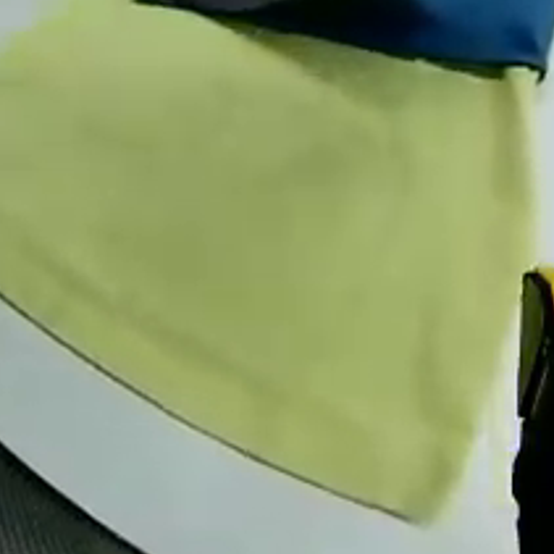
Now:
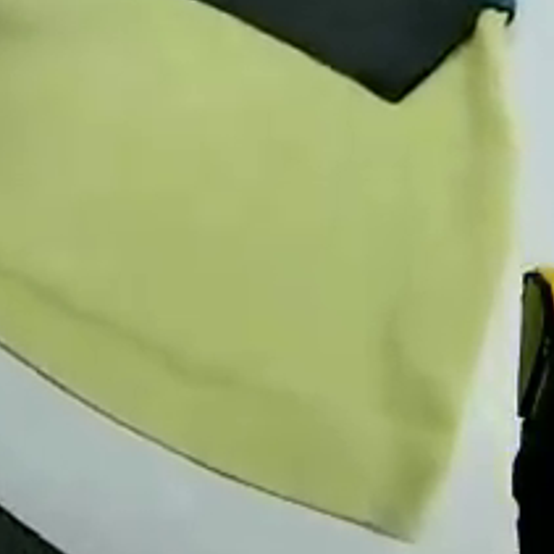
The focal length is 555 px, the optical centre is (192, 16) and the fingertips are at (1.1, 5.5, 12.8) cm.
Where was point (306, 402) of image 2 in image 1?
[340, 403]
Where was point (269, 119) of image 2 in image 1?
[316, 152]
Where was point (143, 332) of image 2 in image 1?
[192, 334]
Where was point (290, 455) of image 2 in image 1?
[315, 446]
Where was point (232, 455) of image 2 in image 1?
[262, 442]
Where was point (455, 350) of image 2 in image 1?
[473, 366]
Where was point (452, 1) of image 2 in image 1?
[487, 56]
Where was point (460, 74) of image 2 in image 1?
[491, 126]
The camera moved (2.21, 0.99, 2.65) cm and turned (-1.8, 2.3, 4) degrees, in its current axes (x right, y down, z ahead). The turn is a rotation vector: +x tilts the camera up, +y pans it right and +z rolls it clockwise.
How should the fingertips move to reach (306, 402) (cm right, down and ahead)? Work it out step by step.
In image 1: (340, 403)
Lens distortion: too large to triangulate
Estimated depth ≈ 15.0 cm
Right of the camera ≈ 3.8 cm
Down from the camera ≈ 12.9 cm
From the fingertips = (right, down, depth) − fingertips = (3.8, 12.9, 15.0) − (1.1, 5.5, 12.8) = (2.7, 7.4, 2.2) cm
Would the fingertips close on that exact spot? no
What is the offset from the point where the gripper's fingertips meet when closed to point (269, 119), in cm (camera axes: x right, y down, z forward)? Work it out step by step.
In image 1: (316, 152)
Lens distortion: too large to triangulate
Estimated depth ≈ 24.9 cm
Right of the camera = (x − centre x) × depth / focal length = (269 − 192) × 24.9 / 555 = 3.5 cm
Down from the camera = (y − centre y) × depth / focal length = (119 − 16) × 24.9 / 555 = 4.6 cm
From the fingertips = (right, down, depth) − fingertips = (3.5, 4.6, 24.9) − (1.1, 5.5, 12.8) = (2.4, -0.9, 12.1) cm
Would the fingertips close on that exact spot? no
